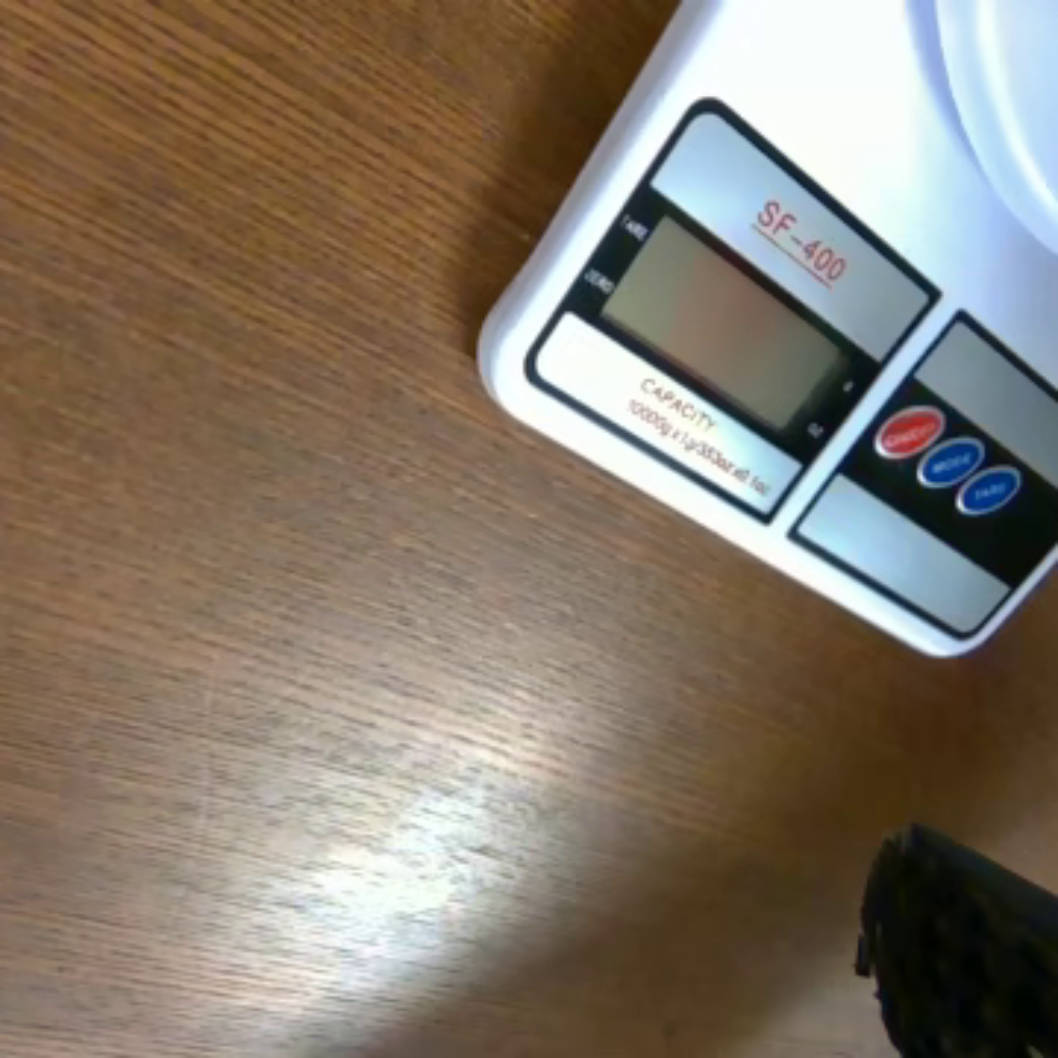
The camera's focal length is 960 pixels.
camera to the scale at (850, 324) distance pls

It's roughly 18.4 cm from the lens.

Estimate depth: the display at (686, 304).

About 17.4 cm.

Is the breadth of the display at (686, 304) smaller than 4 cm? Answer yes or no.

Yes.

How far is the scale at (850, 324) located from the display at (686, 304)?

It's about 3.6 cm.

